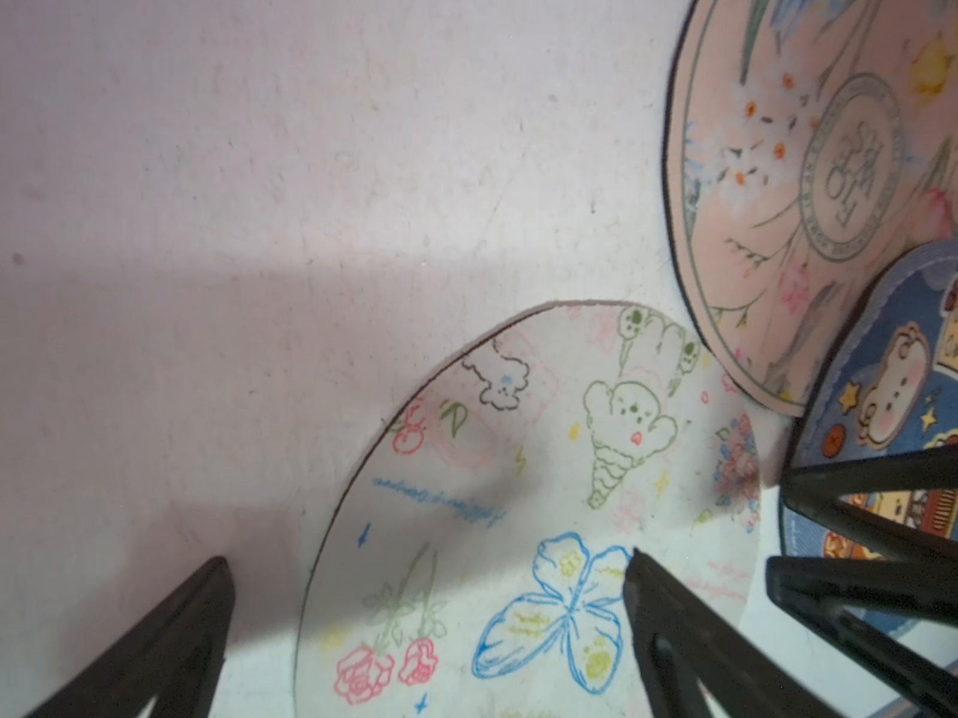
1. Find the gripper-frame vertical offset from the pointing axis to the pink floral coaster at (822, 138). Measure in cm. Number only. Count up as positive.
8.7
2. Give the along-axis distance from the fingertip plane to the pink floral coaster at (822, 138). Measure in cm. Number only.
9.9
3. Which way is the blue bear-and-cake coaster at (890, 407) from the gripper, left or right?
right
4. What's the approach distance from the fingertips to the blue bear-and-cake coaster at (890, 407) in cm? Number only.
8.4
